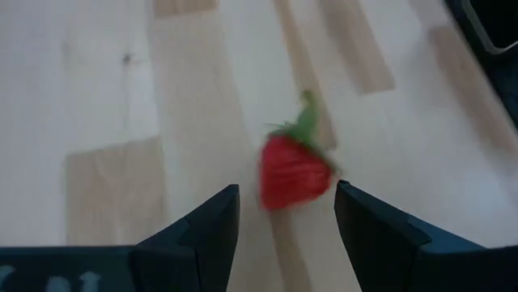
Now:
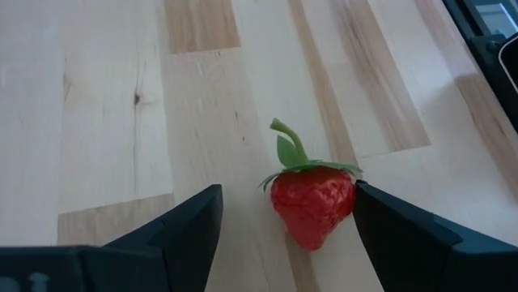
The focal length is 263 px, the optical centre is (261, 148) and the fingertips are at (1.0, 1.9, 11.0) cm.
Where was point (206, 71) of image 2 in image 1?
[188, 31]
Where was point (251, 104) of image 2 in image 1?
[227, 58]
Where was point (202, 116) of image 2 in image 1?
[184, 70]
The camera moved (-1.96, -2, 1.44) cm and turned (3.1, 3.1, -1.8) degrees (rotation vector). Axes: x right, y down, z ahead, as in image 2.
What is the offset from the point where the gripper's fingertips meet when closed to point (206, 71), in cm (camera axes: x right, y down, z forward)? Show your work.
Match in image 1: (188, 31)
Lens distortion: small
Without the rotation = (188, 31) rotated by (-3.1, -3.1, 1.8) degrees = (178, 44)
Shift in x = 178 - 206 = -28 px
Pixels from centre = 178 - 261 = -83 px
Depth = (focal length * move right - pixels from centre * move ahead) / shift = (263 * (-1.96) - (-83) * 1.44) / (-28) = (-515.48 - (-119.52)) / (-28) = -395.96 / (-28) = 14.1 cm
Right of the camera = (x - centre x) * depth / focal length = (206 - 261) * 14.1 / 263 = -2.9 cm
Down from the camera = (y - centre y) * depth / focal length = (71 - 148) * 14.1 / 263 = -4.1 cm
Offset = (right, down, depth) - fingertips = (-2.9, -4.1, 14.1) - (1.0, 1.9, 11.0) = (-3.9, -6.0, 3.1) cm
Would closing now pinch that exact spot? no
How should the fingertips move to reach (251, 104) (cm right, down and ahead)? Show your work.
Match in image 1: (227, 58)
Lens distortion: small
Without the rotation = (227, 58) rotated by (-3.1, -3.1, 1.8) degrees = (216, 72)
Shift in x = 216 - 251 = -35 px
Pixels from centre = 216 - 261 = -45 px
Depth = (focal length * move right - pixels from centre * move ahead) / shift = (263 * (-1.96) - (-45) * 1.44) / (-35) = (-515.48 - (-64.8)) / (-35) = -450.68 / (-35) = 12.9 cm
Right of the camera = (x - centre x) * depth / focal length = (251 - 261) * 12.9 / 263 = -0.5 cm
Down from the camera = (y - centre y) * depth / focal length = (104 - 148) * 12.9 / 263 = -2.2 cm
Offset = (right, down, depth) - fingertips = (-0.5, -2.2, 12.9) - (1.0, 1.9, 11.0) = (-1.5, -4.1, 1.9) cm
Would closing now pinch that exact spot? no
